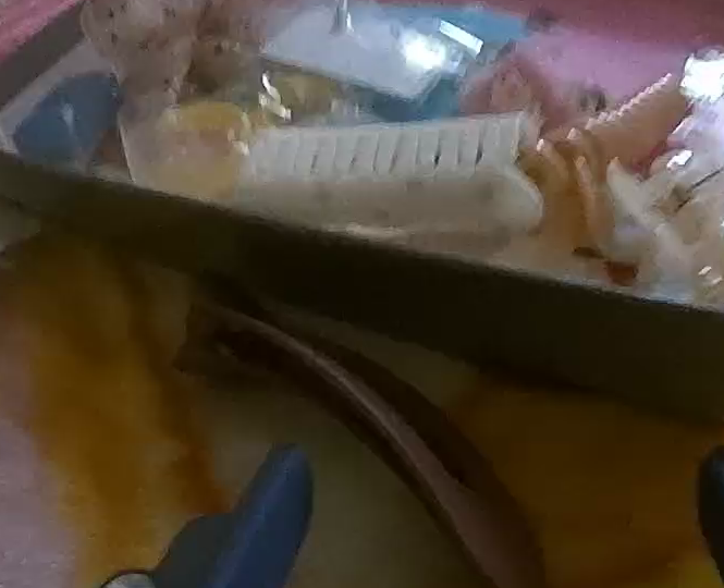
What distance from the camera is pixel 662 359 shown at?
125 millimetres

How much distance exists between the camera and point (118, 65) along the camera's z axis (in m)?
0.25

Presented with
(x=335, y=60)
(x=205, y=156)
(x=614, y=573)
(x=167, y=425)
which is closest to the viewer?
(x=614, y=573)

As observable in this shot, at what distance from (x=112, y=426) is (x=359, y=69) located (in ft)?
0.46

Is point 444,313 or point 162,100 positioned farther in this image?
point 162,100

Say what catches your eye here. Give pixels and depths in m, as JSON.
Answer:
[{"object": "box", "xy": [403, 281], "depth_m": 0.142}]

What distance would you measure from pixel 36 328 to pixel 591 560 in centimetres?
17.2

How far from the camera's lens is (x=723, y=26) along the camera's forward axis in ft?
0.77

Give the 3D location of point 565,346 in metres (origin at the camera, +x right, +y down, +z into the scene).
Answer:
(0.042, 0.011, 0.135)

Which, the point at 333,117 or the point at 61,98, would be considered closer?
the point at 333,117

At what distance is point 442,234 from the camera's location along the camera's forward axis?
14.6 cm

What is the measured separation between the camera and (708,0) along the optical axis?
24.6 centimetres

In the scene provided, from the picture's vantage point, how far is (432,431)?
0.13 meters

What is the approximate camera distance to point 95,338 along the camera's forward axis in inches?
7.41

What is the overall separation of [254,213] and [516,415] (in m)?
0.07

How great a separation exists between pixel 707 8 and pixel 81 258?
26.9 cm

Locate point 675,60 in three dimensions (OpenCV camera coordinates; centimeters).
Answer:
(11.5, -9.0, 22.2)

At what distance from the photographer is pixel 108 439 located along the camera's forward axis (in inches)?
6.43
